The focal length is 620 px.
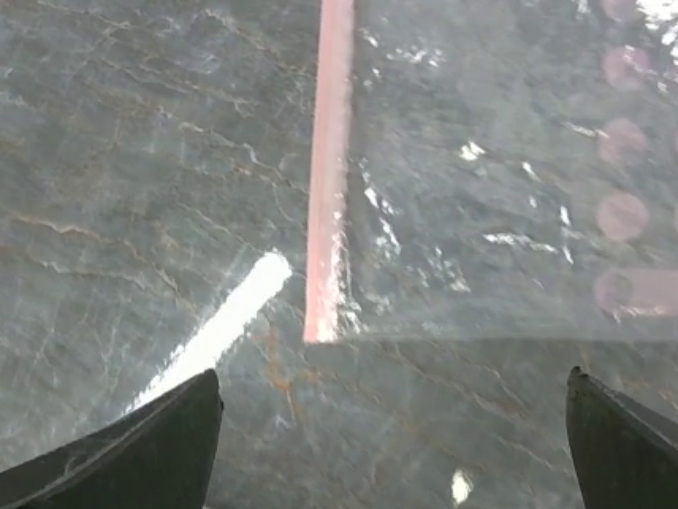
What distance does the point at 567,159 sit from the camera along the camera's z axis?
1.070 feet

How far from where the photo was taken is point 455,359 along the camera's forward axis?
0.322m

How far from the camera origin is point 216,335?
0.341 meters

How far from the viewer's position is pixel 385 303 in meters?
0.330

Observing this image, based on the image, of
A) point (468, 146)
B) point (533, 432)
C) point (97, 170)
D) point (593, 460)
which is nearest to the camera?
point (593, 460)

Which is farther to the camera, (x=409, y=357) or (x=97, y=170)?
(x=97, y=170)

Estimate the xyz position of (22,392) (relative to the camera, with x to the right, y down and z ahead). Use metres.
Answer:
(-0.173, 0.076, 0.352)

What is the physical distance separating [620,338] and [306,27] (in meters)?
0.240

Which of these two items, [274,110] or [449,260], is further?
[274,110]

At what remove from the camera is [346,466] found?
32.3 cm

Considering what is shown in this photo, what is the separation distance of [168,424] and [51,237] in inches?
10.88

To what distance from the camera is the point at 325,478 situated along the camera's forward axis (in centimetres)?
32.3

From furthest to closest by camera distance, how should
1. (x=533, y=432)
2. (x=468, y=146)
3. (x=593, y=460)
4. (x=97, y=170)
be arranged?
(x=97, y=170) > (x=468, y=146) > (x=533, y=432) > (x=593, y=460)

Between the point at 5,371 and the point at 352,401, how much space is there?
193 mm

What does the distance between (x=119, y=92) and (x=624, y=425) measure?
0.335 meters

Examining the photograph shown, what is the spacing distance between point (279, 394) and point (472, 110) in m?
0.185

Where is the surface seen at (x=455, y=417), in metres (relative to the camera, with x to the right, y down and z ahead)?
(0.062, 0.086, 0.318)

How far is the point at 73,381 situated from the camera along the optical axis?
348 millimetres

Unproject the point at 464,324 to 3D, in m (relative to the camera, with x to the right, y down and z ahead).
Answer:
(0.067, 0.037, 0.323)

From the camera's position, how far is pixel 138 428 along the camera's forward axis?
0.108 metres

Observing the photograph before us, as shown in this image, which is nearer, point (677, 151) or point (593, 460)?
point (593, 460)

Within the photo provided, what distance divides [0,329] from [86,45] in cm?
16.6

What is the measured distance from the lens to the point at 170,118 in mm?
359
